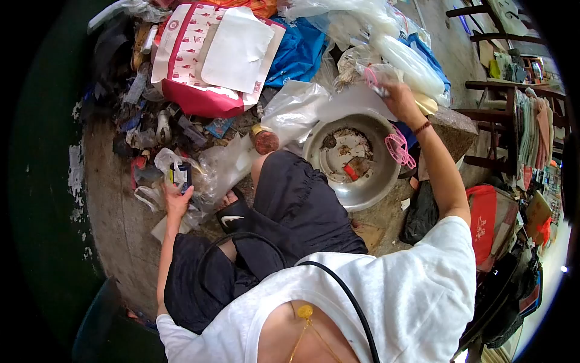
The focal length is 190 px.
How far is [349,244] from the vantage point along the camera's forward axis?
14.62 inches

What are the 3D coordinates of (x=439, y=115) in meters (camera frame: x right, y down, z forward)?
(0.539, -0.235, 0.486)

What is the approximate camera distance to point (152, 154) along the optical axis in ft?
1.694

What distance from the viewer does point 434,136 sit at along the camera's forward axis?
271 millimetres

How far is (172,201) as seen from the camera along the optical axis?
40.8cm

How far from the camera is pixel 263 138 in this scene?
46.9 centimetres

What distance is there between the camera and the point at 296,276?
0.241m

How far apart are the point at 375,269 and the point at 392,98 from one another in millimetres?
315

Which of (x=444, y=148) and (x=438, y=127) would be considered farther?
(x=438, y=127)

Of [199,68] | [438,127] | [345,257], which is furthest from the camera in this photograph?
[438,127]

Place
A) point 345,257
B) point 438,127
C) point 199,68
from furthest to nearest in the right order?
1. point 438,127
2. point 199,68
3. point 345,257

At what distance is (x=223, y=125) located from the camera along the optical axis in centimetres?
54.0

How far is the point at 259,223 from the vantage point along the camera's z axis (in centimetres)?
30.0

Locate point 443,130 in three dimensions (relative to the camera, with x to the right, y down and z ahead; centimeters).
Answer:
(55.6, -17.8, 49.5)

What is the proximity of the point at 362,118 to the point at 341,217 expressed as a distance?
0.305 meters

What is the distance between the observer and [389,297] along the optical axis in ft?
0.478

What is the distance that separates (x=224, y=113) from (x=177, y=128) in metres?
0.231

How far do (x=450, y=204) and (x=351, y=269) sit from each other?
0.231 meters

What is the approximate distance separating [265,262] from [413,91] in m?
0.656

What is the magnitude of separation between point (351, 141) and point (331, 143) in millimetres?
73

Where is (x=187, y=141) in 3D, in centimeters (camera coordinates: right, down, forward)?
(-34.5, -12.6, 53.9)
